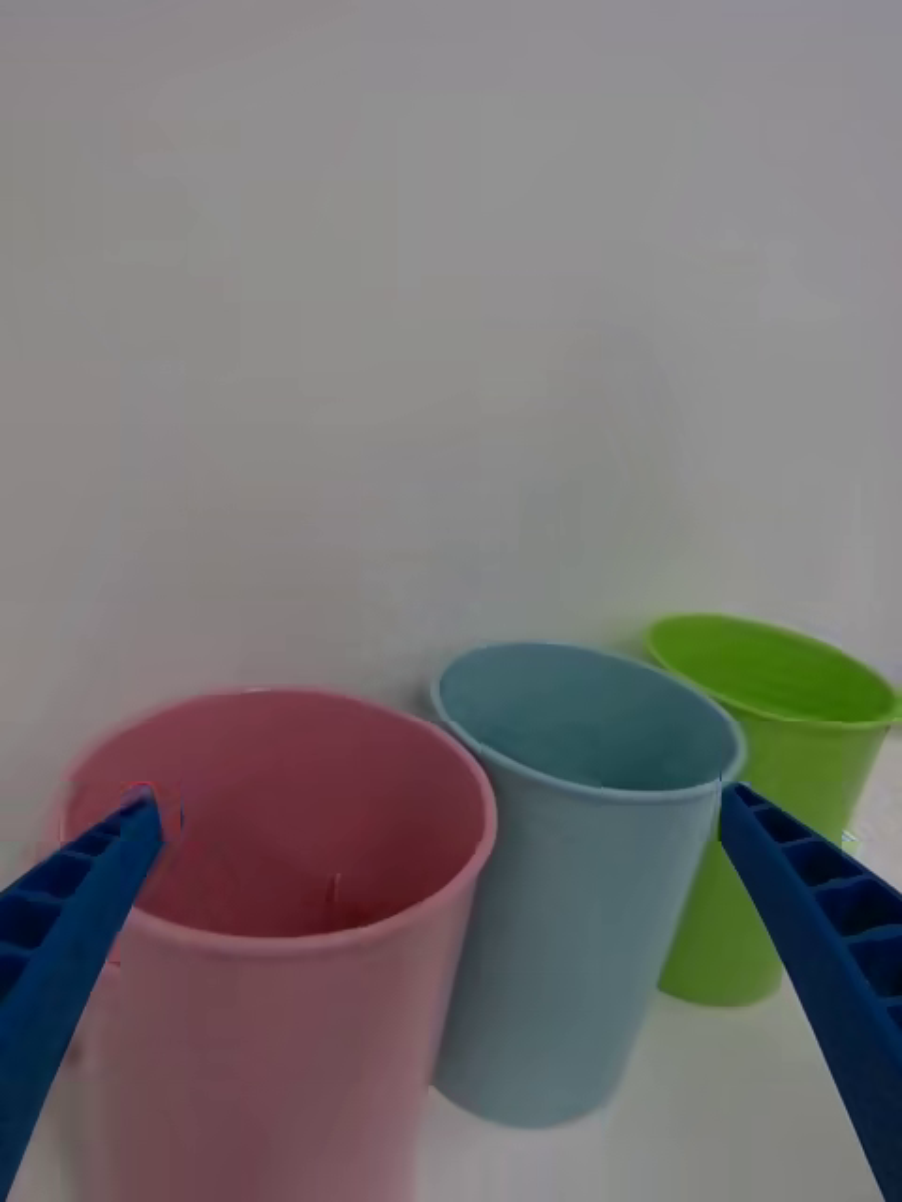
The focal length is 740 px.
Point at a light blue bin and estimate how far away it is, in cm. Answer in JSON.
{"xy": [564, 940], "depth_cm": 35.2}
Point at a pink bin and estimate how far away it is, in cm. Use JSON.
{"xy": [264, 1015], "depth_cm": 23.0}
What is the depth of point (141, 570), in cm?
32.3
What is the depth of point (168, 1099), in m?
0.25
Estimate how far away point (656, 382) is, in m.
0.45
